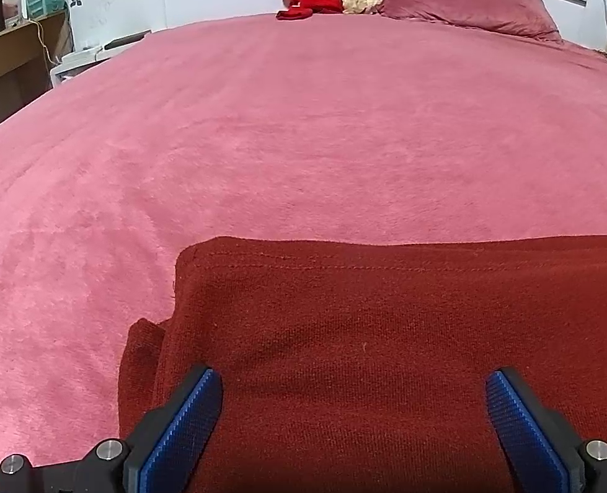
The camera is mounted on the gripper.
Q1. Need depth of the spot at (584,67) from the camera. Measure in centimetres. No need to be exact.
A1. About 58 cm

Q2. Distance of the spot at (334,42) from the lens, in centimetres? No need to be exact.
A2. About 56 cm

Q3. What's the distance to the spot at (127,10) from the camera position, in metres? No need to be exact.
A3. About 1.35 m

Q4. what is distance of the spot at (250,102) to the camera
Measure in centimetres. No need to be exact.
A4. About 30 cm

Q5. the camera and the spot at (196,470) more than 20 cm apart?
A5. No

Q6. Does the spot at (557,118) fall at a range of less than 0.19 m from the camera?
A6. No

